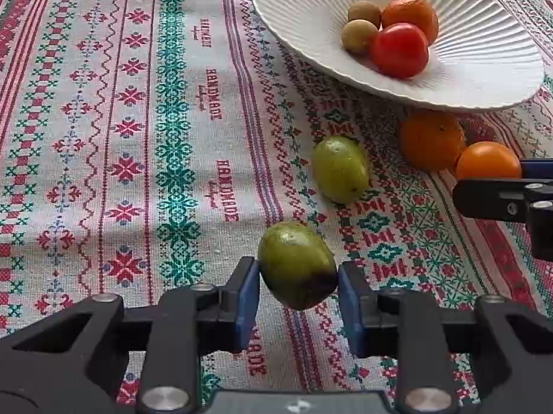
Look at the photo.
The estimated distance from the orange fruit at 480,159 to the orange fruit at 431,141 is 4.0 cm.
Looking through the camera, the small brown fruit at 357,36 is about 28.9 cm away.
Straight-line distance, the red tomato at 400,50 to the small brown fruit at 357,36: 3.3 cm.
